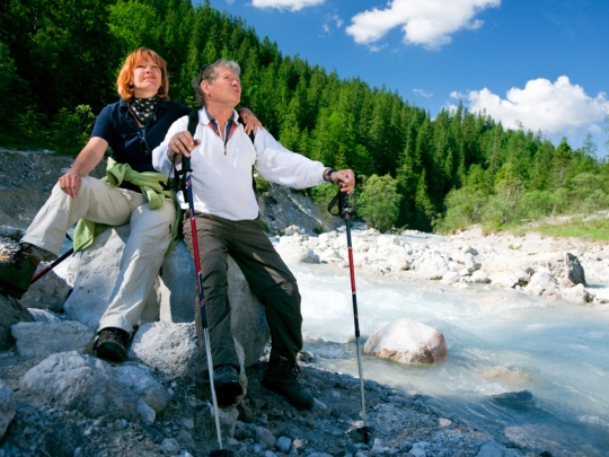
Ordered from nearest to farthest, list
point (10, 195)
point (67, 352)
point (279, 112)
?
point (67, 352) → point (10, 195) → point (279, 112)

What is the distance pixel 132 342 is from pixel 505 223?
48.9 m

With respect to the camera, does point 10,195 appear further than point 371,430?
Yes

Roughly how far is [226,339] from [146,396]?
0.68 m

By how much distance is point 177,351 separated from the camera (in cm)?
337

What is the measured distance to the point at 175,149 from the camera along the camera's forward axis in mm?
3696

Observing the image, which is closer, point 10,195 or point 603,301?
point 603,301

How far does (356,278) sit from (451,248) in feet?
44.8

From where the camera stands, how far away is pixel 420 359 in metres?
7.05

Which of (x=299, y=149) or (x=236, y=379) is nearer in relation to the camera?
(x=236, y=379)

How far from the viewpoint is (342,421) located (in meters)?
4.04

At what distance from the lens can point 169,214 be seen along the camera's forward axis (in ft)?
13.1

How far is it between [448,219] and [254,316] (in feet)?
206

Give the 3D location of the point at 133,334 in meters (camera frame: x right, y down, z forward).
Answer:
(-1.38, 0.86, 3.57)

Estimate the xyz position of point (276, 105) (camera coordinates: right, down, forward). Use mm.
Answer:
(-4661, -20764, 74216)

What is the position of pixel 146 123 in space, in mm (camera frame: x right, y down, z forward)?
(-1563, -1036, 4349)

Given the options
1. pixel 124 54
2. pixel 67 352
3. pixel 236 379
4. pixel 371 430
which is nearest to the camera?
pixel 67 352

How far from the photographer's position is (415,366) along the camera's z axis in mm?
6954

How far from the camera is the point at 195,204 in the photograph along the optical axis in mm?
3991

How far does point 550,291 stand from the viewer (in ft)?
44.1

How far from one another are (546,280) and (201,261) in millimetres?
13438

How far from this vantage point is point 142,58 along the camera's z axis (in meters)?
4.33

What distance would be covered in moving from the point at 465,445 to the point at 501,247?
1249 inches
